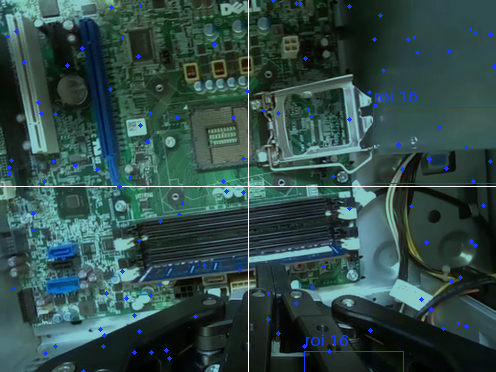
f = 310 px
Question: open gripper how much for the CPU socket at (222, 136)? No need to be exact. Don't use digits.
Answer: Four centimetres.

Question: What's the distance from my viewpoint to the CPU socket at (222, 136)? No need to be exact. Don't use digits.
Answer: Twenty-one centimetres.

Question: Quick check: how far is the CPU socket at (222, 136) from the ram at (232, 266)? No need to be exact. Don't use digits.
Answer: Nine centimetres.

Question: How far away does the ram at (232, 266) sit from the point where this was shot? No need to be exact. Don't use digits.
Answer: Twenty centimetres.

